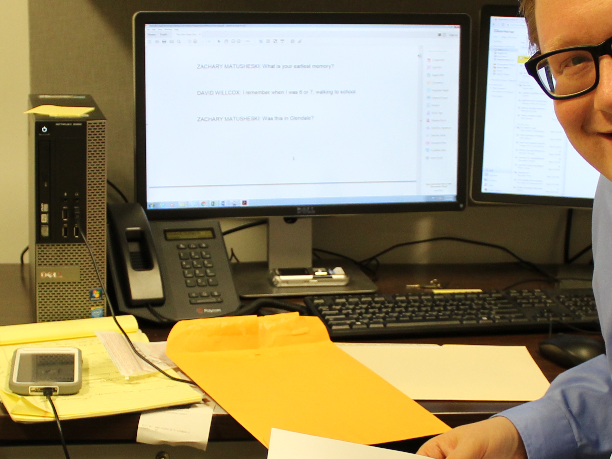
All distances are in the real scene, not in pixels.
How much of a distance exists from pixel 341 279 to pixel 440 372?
0.39 metres

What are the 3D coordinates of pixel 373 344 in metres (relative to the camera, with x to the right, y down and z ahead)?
(0.09, 0.16, 1.51)

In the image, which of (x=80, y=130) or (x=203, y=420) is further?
(x=80, y=130)

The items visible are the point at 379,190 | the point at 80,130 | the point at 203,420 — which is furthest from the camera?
the point at 379,190

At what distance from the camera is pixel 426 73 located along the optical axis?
1766mm

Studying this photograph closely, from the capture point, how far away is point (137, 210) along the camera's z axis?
5.44ft

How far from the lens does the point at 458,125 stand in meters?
1.79

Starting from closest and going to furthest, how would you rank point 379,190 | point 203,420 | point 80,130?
point 203,420 < point 80,130 < point 379,190

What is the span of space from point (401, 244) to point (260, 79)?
43 cm

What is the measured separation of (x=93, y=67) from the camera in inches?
73.0

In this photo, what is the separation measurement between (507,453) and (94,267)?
0.65 metres

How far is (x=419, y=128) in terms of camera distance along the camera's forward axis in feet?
5.84

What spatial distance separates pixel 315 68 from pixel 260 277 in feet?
1.13

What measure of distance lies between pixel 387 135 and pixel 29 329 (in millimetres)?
650

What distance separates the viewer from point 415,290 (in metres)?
1.75

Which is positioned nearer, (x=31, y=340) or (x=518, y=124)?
(x=31, y=340)

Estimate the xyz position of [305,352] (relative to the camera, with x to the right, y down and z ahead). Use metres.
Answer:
(0.00, 0.16, 1.45)

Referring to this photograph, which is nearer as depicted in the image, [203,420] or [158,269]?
[203,420]

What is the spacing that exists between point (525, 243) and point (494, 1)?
427 millimetres

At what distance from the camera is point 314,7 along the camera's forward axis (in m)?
1.87

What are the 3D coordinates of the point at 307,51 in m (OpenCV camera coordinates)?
(0.00, -0.27, 1.73)

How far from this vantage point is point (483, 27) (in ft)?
5.83

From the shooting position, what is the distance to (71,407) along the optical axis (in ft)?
4.08
